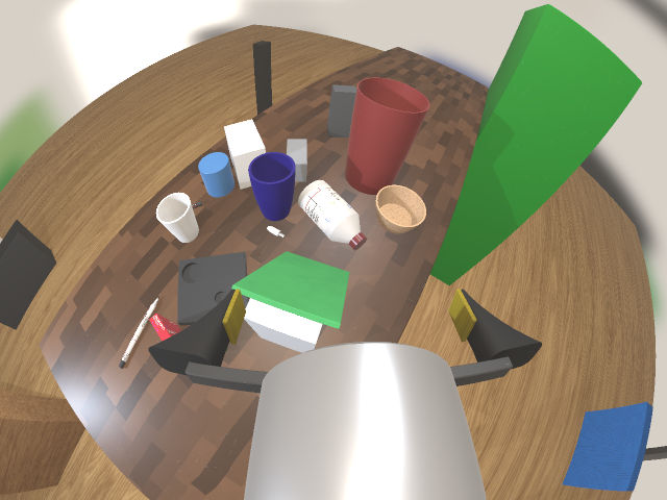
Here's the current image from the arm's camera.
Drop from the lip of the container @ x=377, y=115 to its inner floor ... 205 mm
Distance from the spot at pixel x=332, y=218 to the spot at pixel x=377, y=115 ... 181 mm
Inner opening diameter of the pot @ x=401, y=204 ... 95 mm
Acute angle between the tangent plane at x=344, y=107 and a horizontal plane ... 90°
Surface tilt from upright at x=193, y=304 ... 90°
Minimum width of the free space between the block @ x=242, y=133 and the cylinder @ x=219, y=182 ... 7 mm
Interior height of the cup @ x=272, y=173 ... 108 mm
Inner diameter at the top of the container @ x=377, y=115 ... 124 mm
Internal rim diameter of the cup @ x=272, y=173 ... 67 mm
